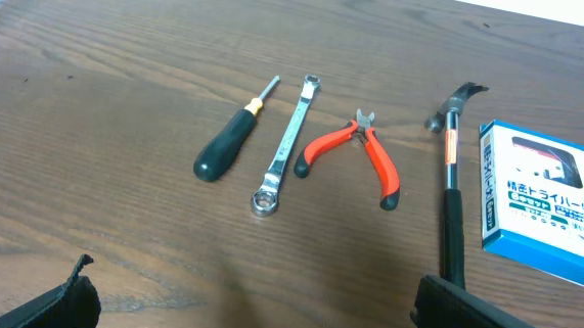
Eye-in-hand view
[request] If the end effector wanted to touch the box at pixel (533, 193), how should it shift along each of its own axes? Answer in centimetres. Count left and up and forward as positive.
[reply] (-21.0, -4.0, 15.2)
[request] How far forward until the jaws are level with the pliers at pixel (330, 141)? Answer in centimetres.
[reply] 19.4
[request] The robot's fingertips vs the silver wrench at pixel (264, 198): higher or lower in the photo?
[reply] lower
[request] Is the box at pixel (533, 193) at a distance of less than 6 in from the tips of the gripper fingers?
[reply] no
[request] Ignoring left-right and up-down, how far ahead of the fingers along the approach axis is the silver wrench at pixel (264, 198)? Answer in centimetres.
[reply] 14.7
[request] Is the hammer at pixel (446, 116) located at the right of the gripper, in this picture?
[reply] yes
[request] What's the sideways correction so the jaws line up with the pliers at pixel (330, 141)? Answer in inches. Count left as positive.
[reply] -2.5
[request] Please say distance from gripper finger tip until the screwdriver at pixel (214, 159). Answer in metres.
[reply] 0.164
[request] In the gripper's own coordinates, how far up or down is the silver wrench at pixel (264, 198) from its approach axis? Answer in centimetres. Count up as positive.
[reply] -4.2
